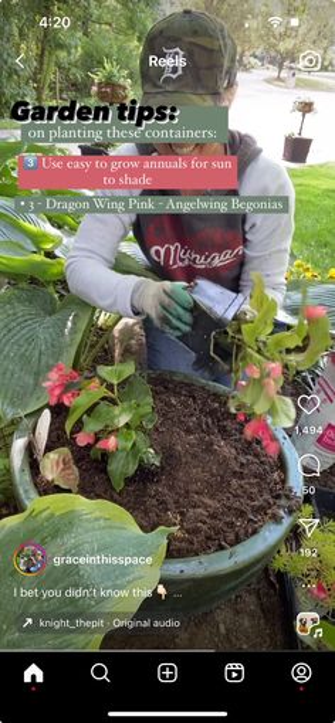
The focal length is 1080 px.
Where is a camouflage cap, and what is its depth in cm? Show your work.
Position in the image: (188, 60)
Edges: (142, 99), (224, 27)
Size in pixels = √((224 − 142)² + (99 − 27)²) = 109 px
Actual size ≈ 20.4 cm
Distance = focal length × actual size / size in pixels = 1080 × 20.4 / 109 = 202.1 cm
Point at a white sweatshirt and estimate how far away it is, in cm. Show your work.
Position in the image: (119, 226)
Edges: (66, 268), (293, 217)
Size in pixels = √((293 − 66)² + (268 − 217)²) = 233 px
Actual size ≈ 49.7 cm
Distance = focal length × actual size / size in pixels = 1080 × 49.7 / 233 = 230.4 cm
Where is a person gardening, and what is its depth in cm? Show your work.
Position in the image: (186, 231)
Edges: (163, 367), (212, 19)
Size in pixels = √((212 − 163)² + (367 − 19)²) = 351 px
Actual size ≈ 73.5 cm
Distance = focal length × actual size / size in pixels = 1080 × 73.5 / 351 = 226.2 cm
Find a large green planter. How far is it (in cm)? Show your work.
Position in the image: (202, 569)
Edges: (12, 472), (264, 563)
Size in pixels = √((264 − 12)² + (563 − 472)²) = 268 px
Actual size ≈ 52.7 cm
Distance = focal length × actual size / size in pixels = 1080 × 52.7 / 268 = 212.4 cm
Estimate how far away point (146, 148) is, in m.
2.006
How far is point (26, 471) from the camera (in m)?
2.209
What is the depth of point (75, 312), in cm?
243.6
